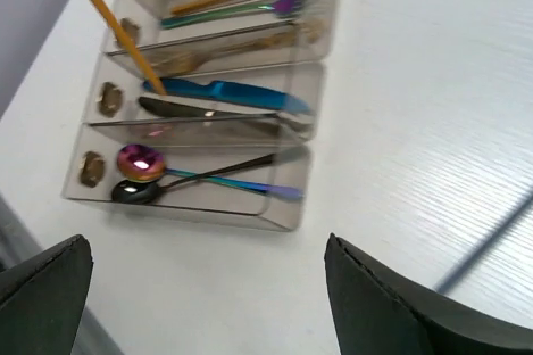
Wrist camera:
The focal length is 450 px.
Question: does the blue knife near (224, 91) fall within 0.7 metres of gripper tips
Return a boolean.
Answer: True

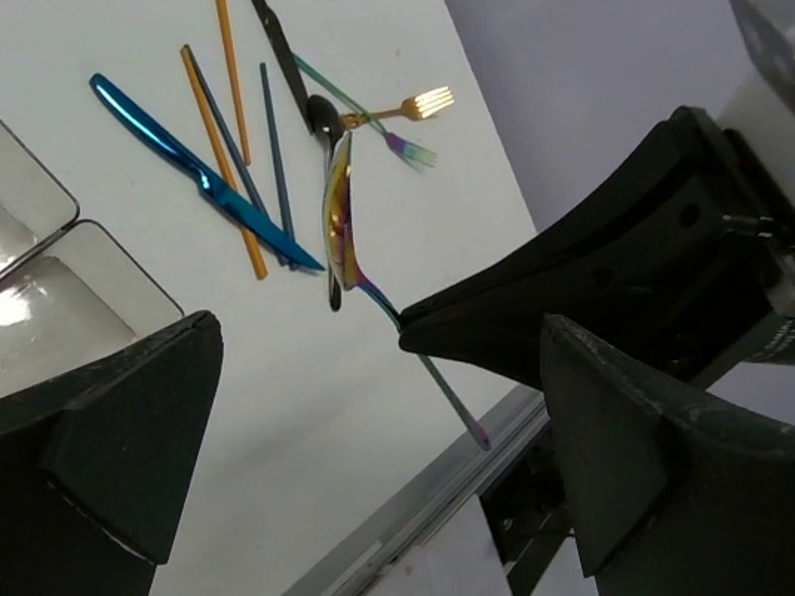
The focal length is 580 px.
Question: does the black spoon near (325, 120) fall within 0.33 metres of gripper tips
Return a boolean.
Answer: False

